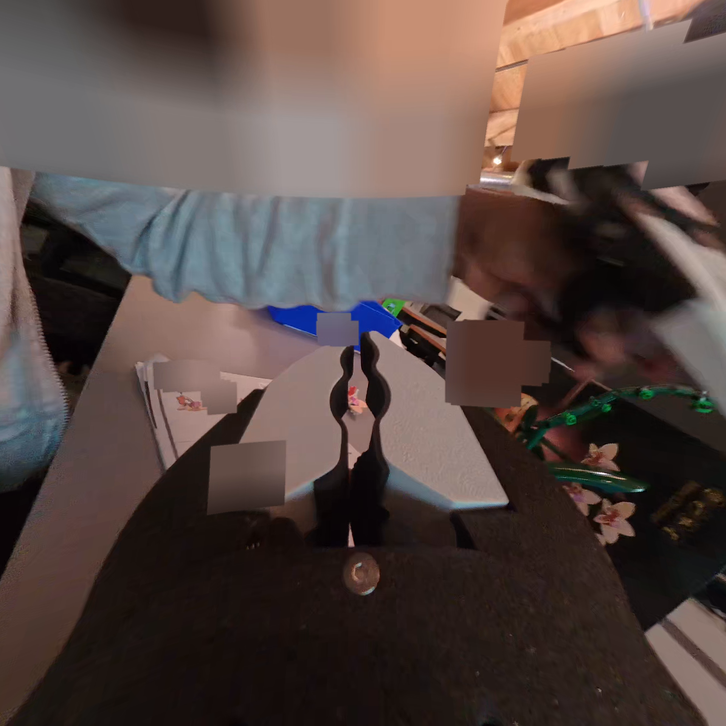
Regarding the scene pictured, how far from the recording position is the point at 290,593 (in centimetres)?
4.7

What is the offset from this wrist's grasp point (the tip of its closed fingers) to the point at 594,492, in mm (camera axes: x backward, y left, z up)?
(-136, -214, -129)

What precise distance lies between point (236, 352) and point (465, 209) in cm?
30.7

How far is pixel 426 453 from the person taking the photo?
74mm

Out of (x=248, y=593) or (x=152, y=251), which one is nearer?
(x=248, y=593)

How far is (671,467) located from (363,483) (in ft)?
0.82

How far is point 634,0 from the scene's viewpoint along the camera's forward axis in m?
2.19

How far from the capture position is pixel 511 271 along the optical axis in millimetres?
155

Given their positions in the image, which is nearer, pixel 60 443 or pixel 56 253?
pixel 60 443

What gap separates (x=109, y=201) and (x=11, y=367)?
167mm

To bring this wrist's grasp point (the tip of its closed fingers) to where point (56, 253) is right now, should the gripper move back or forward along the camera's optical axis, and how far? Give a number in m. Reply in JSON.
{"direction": "forward", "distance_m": 0.533}

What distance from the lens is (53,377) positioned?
0.686 ft

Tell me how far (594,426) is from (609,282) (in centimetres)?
22.2

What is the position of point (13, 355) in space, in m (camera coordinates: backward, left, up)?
(-0.141, 0.162, 0.004)

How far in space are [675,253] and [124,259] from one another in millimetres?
361

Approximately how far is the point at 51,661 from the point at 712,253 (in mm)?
273

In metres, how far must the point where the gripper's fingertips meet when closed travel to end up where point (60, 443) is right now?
0.18

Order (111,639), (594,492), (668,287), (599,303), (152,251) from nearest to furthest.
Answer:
(111,639) → (668,287) → (599,303) → (152,251) → (594,492)

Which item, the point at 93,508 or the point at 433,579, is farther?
the point at 93,508

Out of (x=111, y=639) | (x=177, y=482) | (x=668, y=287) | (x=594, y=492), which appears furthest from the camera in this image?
(x=594, y=492)

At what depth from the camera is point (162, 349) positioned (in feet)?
1.00

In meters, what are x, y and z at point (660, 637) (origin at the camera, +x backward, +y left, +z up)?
(-0.332, -0.323, -0.299)

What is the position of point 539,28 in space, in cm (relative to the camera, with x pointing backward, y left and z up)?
(-256.5, -148.2, 281.3)

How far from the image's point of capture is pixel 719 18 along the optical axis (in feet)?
0.36

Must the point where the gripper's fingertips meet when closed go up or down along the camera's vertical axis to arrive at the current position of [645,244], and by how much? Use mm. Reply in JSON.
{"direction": "up", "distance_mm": 33}

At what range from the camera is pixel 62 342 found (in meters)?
0.30

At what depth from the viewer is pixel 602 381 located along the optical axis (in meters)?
0.39
